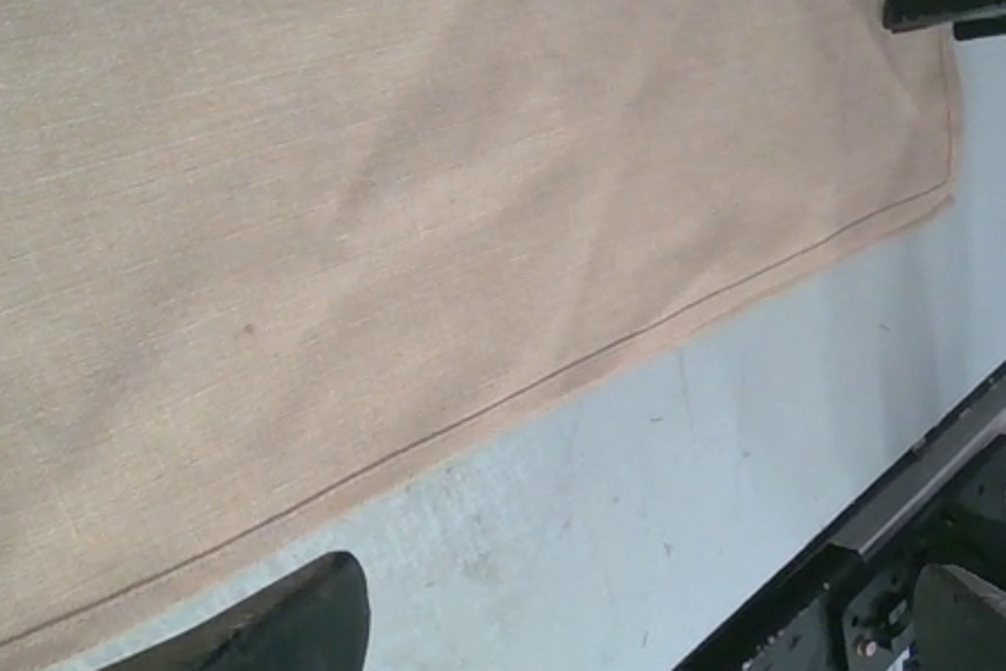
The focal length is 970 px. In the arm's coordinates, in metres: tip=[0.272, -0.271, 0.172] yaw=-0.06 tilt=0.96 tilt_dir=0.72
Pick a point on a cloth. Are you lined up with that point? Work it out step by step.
Cloth: pixel (192, 208)
Going straight down, the gripper lands at: (209, 421)
Error right in the image ≈ 0.002 m
Error up in the image ≈ 0.055 m
Image right, in the arm's axes = (cos(yaw), sin(yaw)) = (cos(-0.06), sin(-0.06)) = (0.998, -0.060)
Image up, in the arm's axes = (-sin(yaw), cos(yaw)) = (0.060, 0.998)
Move = error right * image right + error up * image up = 0.002 * (0.998, -0.060) + 0.055 * (0.060, 0.998) = (0.005, 0.055) m
Goal = tip + move = (0.272, -0.271) + (0.005, 0.055) = (0.277, -0.216) m
Length of the move = sqrt(0.005^2 + 0.055^2) = 0.055 m
Lined up (within 0.02 m)? 0.055 >= 0.02, so no
